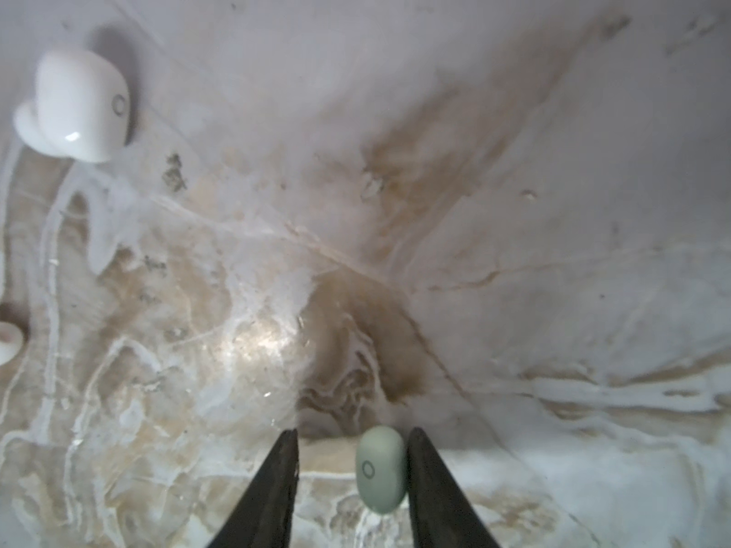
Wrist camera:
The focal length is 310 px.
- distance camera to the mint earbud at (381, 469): 90 mm.
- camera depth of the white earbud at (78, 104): 60 mm.
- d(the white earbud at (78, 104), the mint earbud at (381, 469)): 112 mm.
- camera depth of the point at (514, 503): 106 mm.
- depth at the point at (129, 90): 71 mm.
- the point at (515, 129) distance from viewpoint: 71 mm.
